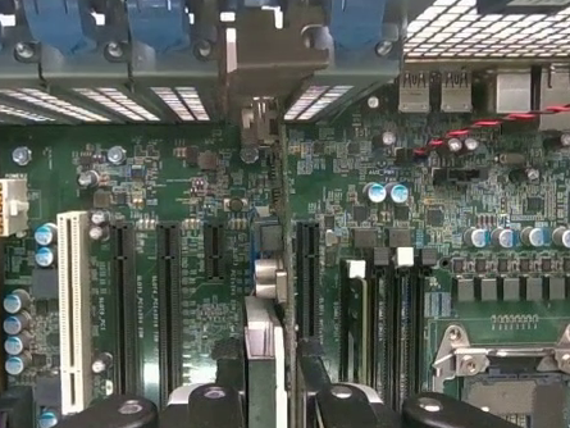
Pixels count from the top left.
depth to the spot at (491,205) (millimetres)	234
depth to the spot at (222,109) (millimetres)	172
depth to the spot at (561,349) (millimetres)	237
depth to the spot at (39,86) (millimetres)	119
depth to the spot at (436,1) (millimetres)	126
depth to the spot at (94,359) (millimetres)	220
